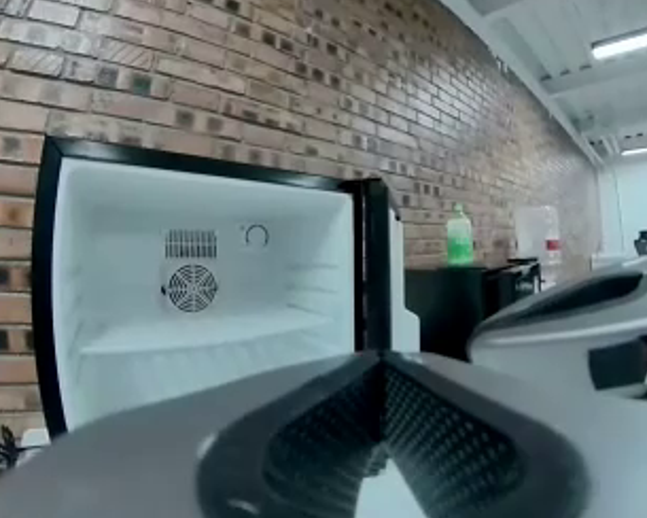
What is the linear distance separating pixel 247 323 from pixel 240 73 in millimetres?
636

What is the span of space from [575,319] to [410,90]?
1294 millimetres

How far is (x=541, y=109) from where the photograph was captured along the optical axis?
92.32 inches

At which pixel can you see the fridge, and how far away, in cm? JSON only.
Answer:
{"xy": [196, 300], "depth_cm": 54.6}

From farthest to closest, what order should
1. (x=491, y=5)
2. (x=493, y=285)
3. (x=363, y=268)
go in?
(x=491, y=5) > (x=493, y=285) > (x=363, y=268)

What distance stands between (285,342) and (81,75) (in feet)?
2.293

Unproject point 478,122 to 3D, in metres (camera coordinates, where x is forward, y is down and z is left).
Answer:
(1.523, -0.745, -0.853)

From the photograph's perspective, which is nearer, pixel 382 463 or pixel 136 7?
pixel 382 463

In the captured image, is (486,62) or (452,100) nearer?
(452,100)

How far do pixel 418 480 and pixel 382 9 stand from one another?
4.783ft

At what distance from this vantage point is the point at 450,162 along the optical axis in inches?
52.80

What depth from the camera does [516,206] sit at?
184.6cm

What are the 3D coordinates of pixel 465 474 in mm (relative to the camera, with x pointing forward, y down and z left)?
(74, 58, -35)

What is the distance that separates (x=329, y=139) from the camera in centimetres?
93.1

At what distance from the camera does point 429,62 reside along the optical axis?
4.066ft

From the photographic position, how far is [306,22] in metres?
0.846

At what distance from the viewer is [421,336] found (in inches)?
39.06

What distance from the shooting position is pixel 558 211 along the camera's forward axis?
256.8 cm
